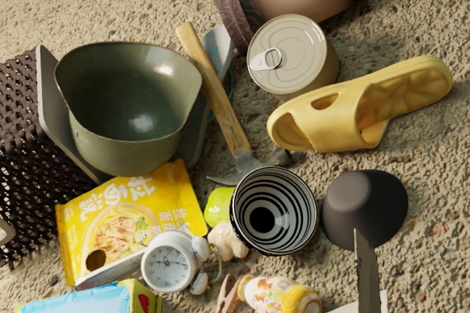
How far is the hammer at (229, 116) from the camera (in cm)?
119.3
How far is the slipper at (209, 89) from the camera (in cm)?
126.6
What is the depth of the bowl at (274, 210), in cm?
101.1
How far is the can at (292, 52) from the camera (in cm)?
114.9
